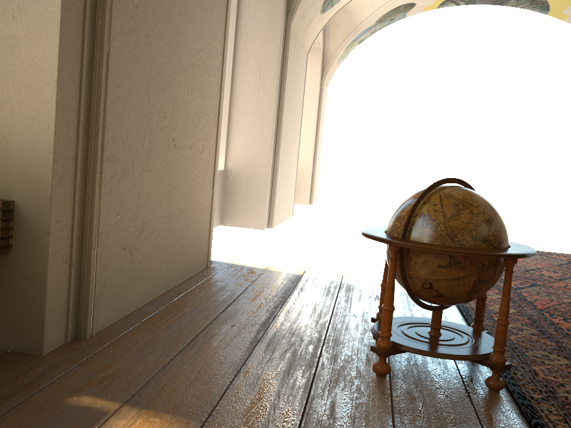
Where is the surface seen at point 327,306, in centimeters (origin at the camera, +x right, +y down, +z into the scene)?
(43, 95, 590)

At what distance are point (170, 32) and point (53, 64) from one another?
1.81m

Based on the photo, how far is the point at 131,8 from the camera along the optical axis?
4.51 meters

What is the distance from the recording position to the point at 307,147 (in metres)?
19.3

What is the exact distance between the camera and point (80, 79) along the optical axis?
4035 mm

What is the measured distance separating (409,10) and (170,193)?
53.1ft

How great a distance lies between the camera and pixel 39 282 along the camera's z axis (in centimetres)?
389

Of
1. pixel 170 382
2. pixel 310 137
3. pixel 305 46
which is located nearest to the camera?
pixel 170 382

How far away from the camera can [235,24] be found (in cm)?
1137

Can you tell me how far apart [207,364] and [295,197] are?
51.2 ft

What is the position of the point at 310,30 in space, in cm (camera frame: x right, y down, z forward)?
(61, -442, 1379)

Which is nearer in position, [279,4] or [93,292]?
[93,292]

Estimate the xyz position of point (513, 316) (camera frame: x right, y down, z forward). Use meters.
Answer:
(2.43, 1.09, 6.06)

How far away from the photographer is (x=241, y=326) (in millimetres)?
4958

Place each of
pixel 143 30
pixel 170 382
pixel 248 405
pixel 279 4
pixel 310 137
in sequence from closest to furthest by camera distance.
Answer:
pixel 248 405 < pixel 170 382 < pixel 143 30 < pixel 279 4 < pixel 310 137

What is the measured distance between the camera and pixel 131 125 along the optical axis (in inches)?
186

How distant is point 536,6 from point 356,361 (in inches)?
737

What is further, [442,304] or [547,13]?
[547,13]

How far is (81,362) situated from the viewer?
3.87 metres

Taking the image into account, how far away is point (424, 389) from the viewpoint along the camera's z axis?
12.7 feet

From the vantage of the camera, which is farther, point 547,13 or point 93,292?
point 547,13

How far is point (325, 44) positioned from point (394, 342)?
1633cm

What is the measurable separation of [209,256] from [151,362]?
153 inches
